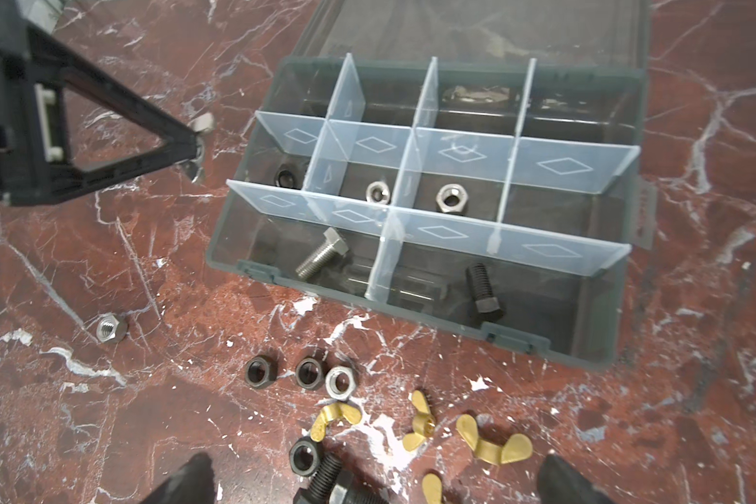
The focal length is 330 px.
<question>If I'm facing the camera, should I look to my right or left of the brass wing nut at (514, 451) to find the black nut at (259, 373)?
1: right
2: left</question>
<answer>1</answer>
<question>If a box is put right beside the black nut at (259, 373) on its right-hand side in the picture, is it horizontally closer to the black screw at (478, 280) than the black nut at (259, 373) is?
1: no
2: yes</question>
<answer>2</answer>
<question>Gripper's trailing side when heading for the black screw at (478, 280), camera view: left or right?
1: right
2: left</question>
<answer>2</answer>
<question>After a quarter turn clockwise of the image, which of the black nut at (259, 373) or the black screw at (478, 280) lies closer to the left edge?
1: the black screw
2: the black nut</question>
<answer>2</answer>
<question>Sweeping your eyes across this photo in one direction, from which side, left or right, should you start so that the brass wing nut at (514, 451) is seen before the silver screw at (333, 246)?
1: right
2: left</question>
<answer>1</answer>
